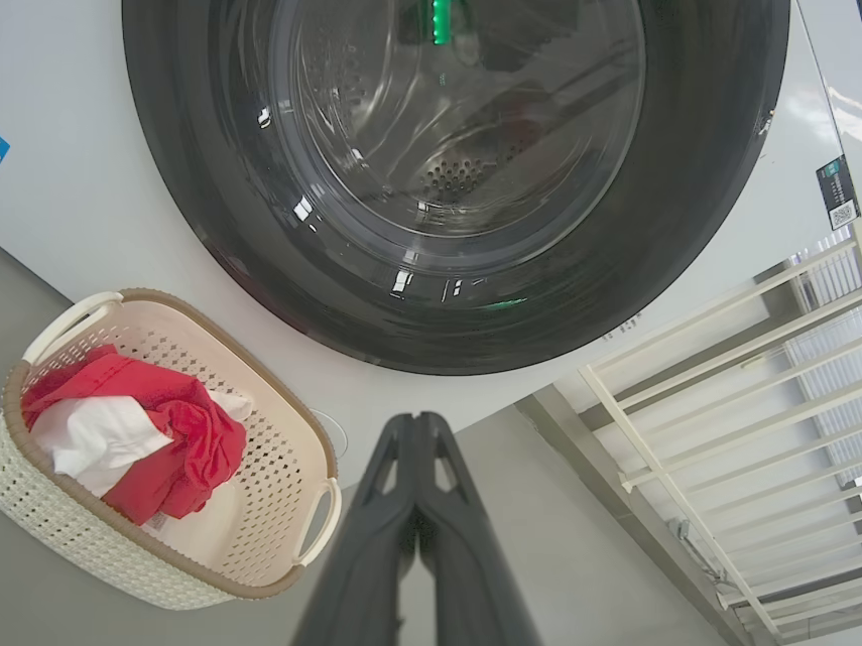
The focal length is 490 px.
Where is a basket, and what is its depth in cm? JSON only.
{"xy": [222, 555], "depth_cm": 52.3}
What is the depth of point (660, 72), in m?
0.355
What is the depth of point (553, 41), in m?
0.385
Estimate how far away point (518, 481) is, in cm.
135.9
